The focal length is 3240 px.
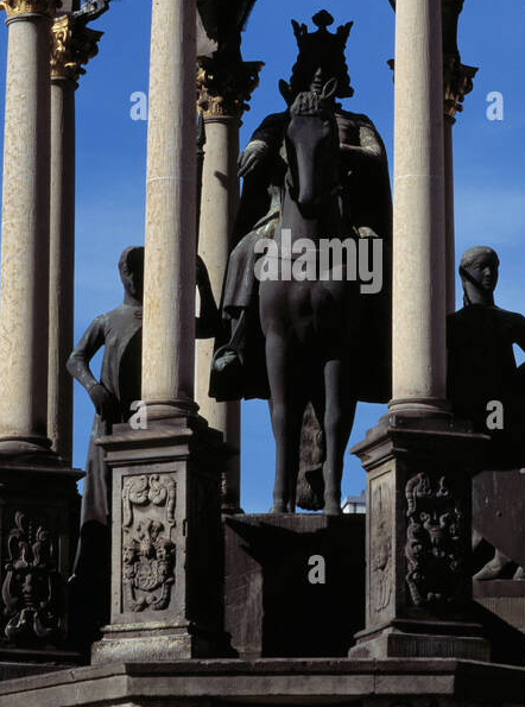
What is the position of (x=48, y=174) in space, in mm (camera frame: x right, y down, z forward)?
(-1555, -1301, 23517)

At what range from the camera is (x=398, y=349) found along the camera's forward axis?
21.5 meters

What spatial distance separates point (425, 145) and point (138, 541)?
3.27 m

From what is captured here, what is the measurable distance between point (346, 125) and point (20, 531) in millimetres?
4001

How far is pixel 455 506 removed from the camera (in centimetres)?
2132

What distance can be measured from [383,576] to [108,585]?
254cm

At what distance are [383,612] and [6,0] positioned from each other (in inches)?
222

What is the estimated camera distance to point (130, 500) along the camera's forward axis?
70.7 feet

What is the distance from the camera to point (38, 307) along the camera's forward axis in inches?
913

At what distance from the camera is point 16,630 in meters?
22.5

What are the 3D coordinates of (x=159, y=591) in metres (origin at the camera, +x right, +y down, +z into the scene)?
(-0.67, 1.56, 21.30)

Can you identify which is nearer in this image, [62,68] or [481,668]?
[481,668]

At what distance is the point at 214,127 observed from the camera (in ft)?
86.3

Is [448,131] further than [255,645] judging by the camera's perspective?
Yes

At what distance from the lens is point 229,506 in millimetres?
24554

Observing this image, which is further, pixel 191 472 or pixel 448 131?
pixel 448 131

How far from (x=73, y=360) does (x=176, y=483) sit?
2.70m

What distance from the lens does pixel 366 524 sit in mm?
21990

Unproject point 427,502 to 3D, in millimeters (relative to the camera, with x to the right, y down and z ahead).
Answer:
(1078, 973, 21231)

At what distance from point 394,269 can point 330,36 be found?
364 cm

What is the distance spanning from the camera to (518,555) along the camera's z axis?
76.5 ft
